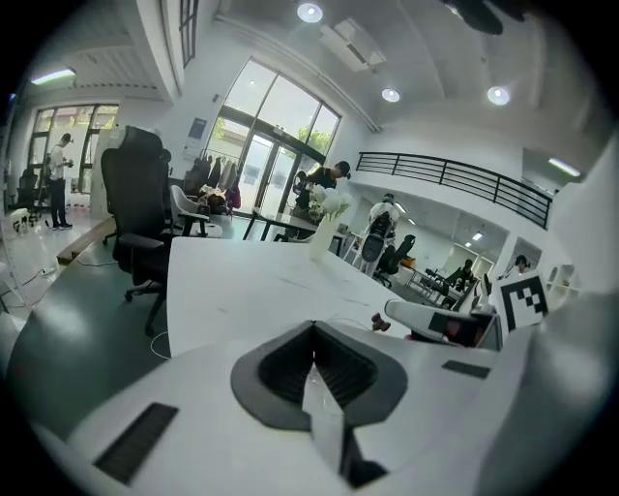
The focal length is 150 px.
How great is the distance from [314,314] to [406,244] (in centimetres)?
261.6

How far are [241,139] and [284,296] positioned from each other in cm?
416.9

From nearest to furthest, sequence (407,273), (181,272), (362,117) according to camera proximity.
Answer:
1. (181,272)
2. (407,273)
3. (362,117)

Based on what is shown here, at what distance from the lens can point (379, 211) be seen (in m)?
2.13

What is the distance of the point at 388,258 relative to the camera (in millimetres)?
2459

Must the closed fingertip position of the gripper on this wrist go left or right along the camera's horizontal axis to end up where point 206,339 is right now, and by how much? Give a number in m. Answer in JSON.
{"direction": "left", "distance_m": 0.153}

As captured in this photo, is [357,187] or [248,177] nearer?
[248,177]

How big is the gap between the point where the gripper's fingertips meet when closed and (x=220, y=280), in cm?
27.4

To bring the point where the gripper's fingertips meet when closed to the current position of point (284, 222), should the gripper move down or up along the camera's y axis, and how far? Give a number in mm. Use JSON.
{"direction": "up", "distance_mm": 308}

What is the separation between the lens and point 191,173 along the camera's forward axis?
237.0cm

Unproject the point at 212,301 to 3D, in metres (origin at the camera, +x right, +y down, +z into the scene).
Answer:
(-0.177, 0.095, 0.227)

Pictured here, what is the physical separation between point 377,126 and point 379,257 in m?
5.07

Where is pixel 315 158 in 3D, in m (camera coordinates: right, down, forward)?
(0.184, -2.936, 4.262)

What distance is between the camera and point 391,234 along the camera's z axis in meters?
2.14

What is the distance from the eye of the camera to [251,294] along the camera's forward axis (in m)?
0.29

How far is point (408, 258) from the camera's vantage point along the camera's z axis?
671.7cm

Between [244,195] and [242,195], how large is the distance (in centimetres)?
5.3

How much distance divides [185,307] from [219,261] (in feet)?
0.60

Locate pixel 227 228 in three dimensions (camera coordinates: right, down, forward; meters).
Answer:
(-1.743, -0.452, 2.842)

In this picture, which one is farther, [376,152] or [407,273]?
[376,152]

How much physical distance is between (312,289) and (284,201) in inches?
169.03

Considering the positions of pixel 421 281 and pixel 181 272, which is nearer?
pixel 181 272

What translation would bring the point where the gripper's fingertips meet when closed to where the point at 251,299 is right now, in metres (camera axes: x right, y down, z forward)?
(-0.127, 0.050, 0.169)

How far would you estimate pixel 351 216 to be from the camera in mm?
5902

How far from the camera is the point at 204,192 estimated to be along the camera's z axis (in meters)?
2.78

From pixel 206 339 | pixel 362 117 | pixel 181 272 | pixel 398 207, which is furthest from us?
pixel 398 207

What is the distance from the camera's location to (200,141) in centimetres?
230.2
